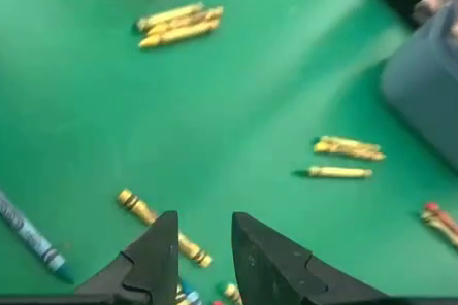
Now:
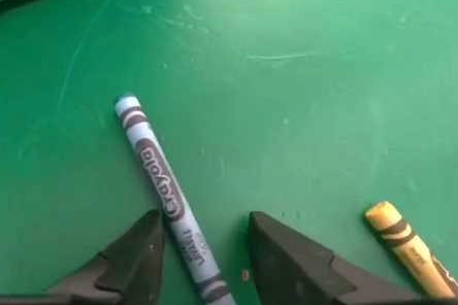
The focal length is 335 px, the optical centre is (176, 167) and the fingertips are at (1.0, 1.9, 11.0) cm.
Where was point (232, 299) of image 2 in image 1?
[61, 256]
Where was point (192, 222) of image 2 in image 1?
[30, 226]
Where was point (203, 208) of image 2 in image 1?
[34, 215]
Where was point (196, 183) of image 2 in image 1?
[26, 205]
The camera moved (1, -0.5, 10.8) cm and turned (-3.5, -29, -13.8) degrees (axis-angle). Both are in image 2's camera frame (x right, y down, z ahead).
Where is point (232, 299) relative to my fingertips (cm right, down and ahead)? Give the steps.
In image 1: (61, 256)
Lens distortion: small
Without the rotation = (61, 256) rotated by (3.5, 29, 13.8) degrees = (220, 222)
Parallax in y = 222 − 299 = -77 px
Pixels from centre = 222 − 167 = 55 px
Depth = (focal length × move down − pixels from centre × move ahead) ÷ parallax = (335 × (-0.5) − 55 × 10.8) ÷ (-77) = (-167.5 − 594) ÷ (-77) = -761.5 ÷ (-77) = 9.9 cm
Right of the camera = (x − centre x) × depth ÷ focal length = (232 − 176) × 9.9 ÷ 335 = 1.7 cm
Down from the camera = (y − centre y) × depth ÷ focal length = (299 − 167) × 9.9 ÷ 335 = 3.9 cm
From the fingertips = (right, down, depth) − fingertips = (1.7, 3.9, 9.9) − (1.0, 1.9, 11.0) = (0.7, 2.0, -1.1) cm
Would closing now pinch that exact spot? maybe
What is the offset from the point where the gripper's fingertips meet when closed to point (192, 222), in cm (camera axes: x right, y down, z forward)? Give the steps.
In image 1: (30, 226)
Lens distortion: small
Without the rotation = (30, 226) rotated by (3.5, 29, 13.8) degrees = (200, 187)
Parallax in y = 187 − 222 = -35 px
Pixels from centre = 187 − 167 = 20 px
Depth = (focal length × move down − pixels from centre × move ahead) ÷ parallax = (335 × (-0.5) − 20 × 10.8) ÷ (-35) = (-167.5 − 216) ÷ (-35) = -383.5 ÷ (-35) = 11.0 cm
Right of the camera = (x − centre x) × depth ÷ focal length = (192 − 176) × 11.0 ÷ 335 = 0.5 cm
Down from the camera = (y − centre y) × depth ÷ focal length = (222 − 167) × 11.0 ÷ 335 = 1.8 cm
From the fingertips = (right, down, depth) − fingertips = (0.5, 1.8, 11.0) − (1.0, 1.9, 11.0) = (-0.5, -0.1, 0.0) cm
Would closing now pinch that exact spot? yes
